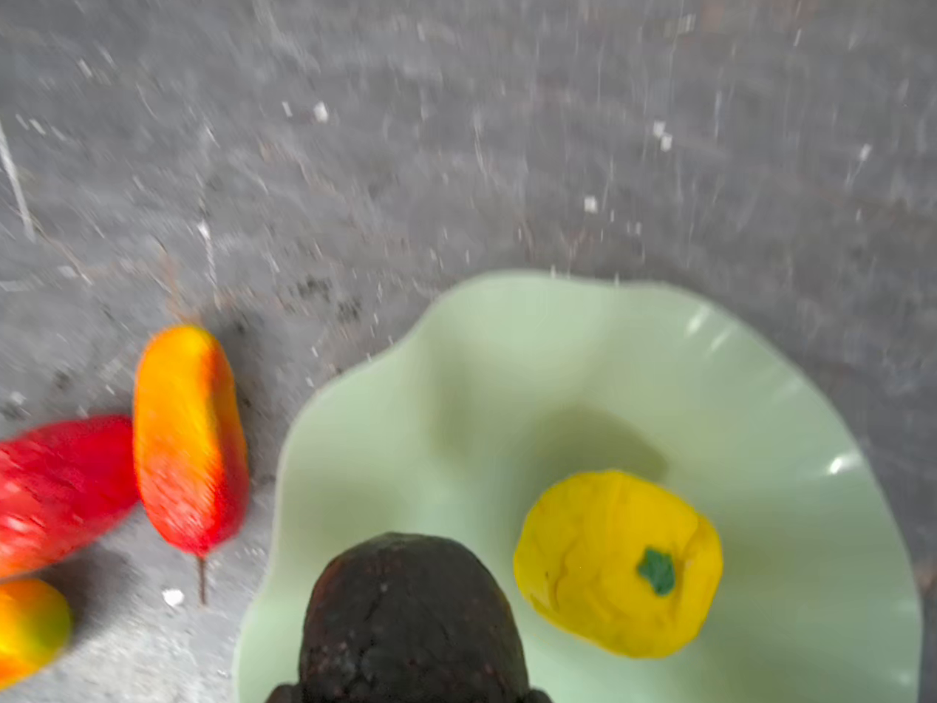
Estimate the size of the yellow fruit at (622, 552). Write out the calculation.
Actual span ≈ 5.6 cm
Opposite edges: (584, 638), (654, 484)
Apparent span = √((654 − 584)² + (638 − 484)²) = 169 px
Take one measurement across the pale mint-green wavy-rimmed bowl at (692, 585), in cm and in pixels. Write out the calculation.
Actual span ≈ 22.0 cm
Opposite edges: (287, 442), (918, 665)
Apparent span = √((918 − 287)² + (665 − 442)²) = 669 px
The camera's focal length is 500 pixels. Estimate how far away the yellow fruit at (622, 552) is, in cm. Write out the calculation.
Depth = focal length × actual span ÷ apparent span = 500 × 5.6 ÷ 169 = 16.6 cm
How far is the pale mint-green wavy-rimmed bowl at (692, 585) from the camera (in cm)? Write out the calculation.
Depth = focal length × actual span ÷ apparent span = 500 × 22.0 ÷ 669 = 16.4 cm
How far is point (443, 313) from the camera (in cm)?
17.2
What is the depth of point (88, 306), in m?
0.22
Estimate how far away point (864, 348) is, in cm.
24.6
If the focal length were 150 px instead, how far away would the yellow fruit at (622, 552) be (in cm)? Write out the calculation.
Depth = focal length × actual span ÷ apparent span = 150 × 5.6 ÷ 169 = 5.0 cm
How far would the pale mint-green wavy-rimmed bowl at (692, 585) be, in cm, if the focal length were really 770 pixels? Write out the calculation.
Depth = focal length × actual span ÷ apparent span = 770 × 22.0 ÷ 669 = 25.3 cm
